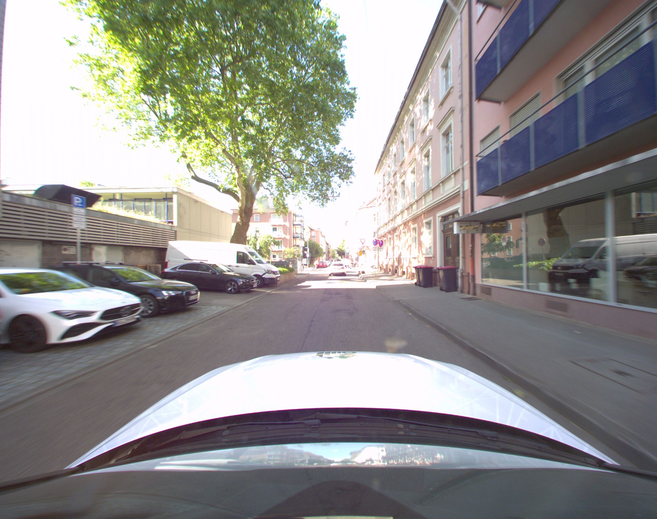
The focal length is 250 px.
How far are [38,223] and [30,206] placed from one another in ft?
2.26

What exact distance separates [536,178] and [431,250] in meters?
8.12

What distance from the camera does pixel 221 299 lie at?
9904 millimetres

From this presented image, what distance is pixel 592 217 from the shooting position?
21.5 metres

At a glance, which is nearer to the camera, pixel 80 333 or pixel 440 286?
pixel 80 333

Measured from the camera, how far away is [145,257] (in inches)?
671

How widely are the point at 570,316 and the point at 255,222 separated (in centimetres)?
5399

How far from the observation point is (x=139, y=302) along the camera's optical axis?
5.53 meters

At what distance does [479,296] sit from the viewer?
28.3 ft

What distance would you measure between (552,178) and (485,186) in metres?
1.39

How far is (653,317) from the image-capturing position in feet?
12.9

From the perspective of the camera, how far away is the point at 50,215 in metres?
10.8

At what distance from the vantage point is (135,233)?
15324 mm

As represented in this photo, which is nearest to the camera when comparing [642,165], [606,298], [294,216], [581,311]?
[642,165]

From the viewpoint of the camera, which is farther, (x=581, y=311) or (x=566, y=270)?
(x=566, y=270)

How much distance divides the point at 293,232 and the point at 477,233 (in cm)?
4840

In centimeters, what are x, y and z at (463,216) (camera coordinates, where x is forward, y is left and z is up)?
(788, -420, 132)

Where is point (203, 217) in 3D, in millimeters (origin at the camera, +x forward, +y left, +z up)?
(22986, 12083, 3752)

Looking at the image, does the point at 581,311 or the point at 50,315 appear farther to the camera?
the point at 581,311

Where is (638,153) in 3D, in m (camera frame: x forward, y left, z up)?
(3.32, -4.12, 1.39)

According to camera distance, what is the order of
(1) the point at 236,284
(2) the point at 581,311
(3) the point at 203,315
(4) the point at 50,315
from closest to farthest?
(4) the point at 50,315 → (2) the point at 581,311 → (3) the point at 203,315 → (1) the point at 236,284

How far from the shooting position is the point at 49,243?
37.5 ft

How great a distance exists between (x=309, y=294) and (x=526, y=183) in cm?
885
